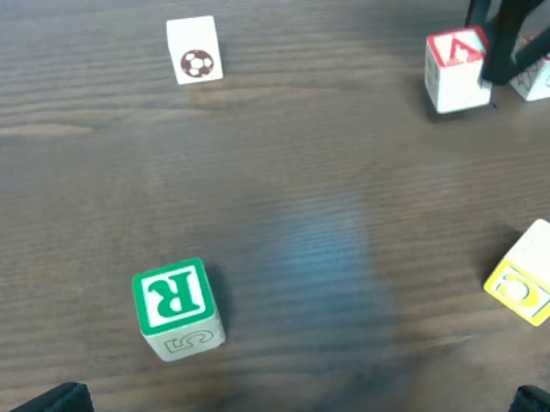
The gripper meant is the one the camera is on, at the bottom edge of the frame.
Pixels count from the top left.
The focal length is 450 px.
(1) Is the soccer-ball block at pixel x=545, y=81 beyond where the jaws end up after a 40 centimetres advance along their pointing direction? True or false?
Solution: false
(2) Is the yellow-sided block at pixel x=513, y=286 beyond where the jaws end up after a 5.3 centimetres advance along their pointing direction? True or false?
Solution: true
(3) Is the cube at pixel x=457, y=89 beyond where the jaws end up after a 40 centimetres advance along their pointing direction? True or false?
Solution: false
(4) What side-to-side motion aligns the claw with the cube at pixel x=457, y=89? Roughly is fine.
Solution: right: 9 centimetres
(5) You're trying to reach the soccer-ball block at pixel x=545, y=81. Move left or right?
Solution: right
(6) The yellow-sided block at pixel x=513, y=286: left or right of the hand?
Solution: right
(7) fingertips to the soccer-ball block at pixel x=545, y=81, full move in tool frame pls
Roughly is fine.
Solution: right: 16 centimetres, up: 4 centimetres and forward: 23 centimetres
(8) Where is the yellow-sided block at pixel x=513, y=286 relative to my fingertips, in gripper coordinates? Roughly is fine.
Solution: right: 10 centimetres, down: 3 centimetres and forward: 10 centimetres
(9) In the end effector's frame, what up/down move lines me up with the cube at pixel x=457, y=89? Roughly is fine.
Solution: up: 4 centimetres
